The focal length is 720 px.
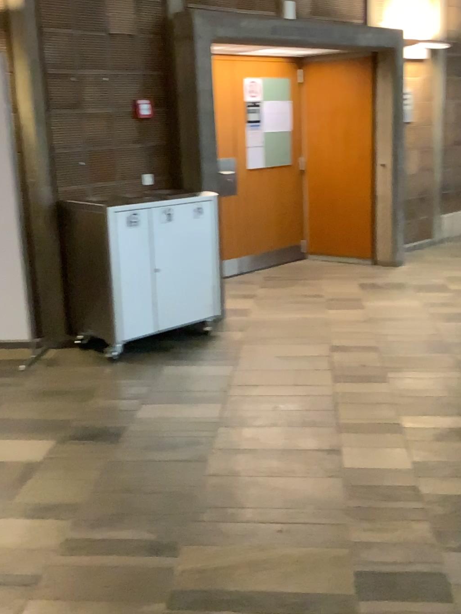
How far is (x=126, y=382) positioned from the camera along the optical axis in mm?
4306

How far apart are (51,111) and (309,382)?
2.45m

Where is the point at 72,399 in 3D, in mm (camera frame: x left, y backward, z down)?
(879, -4073, 511)

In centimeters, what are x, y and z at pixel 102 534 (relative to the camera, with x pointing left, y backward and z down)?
(48, -276, 85)

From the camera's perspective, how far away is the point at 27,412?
12.8ft

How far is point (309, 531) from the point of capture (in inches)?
107

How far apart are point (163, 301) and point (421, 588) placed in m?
2.95

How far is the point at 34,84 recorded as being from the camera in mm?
4574

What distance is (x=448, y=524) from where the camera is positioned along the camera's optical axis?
8.91 feet

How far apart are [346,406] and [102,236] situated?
188cm

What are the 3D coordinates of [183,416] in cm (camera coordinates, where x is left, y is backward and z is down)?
(24, -380, 57)

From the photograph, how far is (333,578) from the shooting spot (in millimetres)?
2445

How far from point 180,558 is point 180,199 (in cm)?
286

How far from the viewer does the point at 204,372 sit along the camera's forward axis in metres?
4.43

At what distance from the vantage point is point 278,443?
3.44 m

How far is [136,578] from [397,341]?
2.83 metres

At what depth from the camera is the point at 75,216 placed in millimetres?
4720
